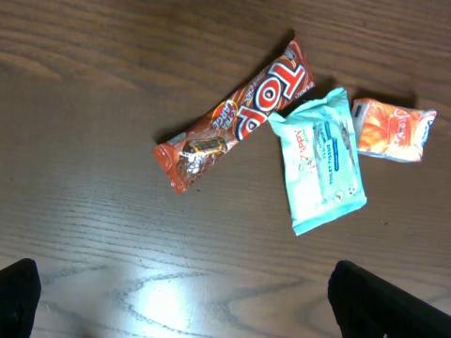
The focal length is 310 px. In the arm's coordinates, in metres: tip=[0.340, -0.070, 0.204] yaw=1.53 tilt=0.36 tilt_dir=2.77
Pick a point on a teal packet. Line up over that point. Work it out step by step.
Teal packet: pixel (315, 131)
Spot straight below the gripper: (156, 179)
Offset right in the picture ≈ 0.144 m
Offset up in the picture ≈ 0.048 m
Picture right, in the arm's axes = (cos(yaw), sin(yaw)) = (cos(1.53), sin(1.53)) = (0.041, 0.999)
Picture up, in the arm's axes = (-sin(yaw), cos(yaw)) = (-0.999, 0.041)
Move = offset right * picture right + offset up * picture up = 0.144 * (0.041, 0.999) + 0.048 * (-0.999, 0.041) = (-0.042, 0.146) m
New position = tip + move = (0.340, -0.070) + (-0.042, 0.146) = (0.298, 0.076) m
Length of the move = sqrt((-0.042)^2 + 0.146^2) = 0.152 m
Lined up before the move (within 0.02 m)? 0.152 >= 0.02, so no
